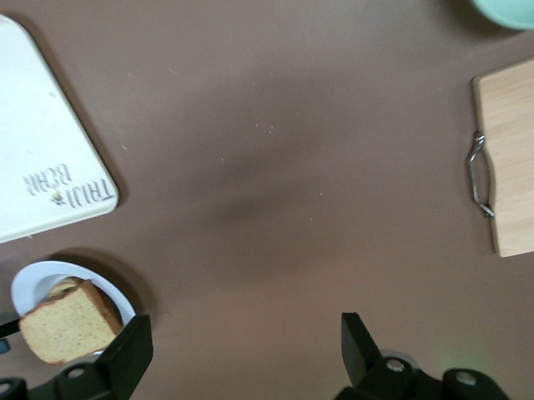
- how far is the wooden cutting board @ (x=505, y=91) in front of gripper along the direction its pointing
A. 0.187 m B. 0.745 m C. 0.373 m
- A
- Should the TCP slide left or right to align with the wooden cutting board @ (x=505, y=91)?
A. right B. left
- A
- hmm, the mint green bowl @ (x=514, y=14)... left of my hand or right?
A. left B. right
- B
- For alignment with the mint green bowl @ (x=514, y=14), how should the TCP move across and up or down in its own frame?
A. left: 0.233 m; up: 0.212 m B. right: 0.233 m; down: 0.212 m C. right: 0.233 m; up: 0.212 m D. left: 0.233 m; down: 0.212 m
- C
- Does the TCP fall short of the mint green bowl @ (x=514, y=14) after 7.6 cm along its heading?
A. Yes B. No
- A
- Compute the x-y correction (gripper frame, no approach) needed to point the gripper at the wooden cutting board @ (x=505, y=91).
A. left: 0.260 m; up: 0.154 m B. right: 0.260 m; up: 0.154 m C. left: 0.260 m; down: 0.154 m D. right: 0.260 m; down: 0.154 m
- B
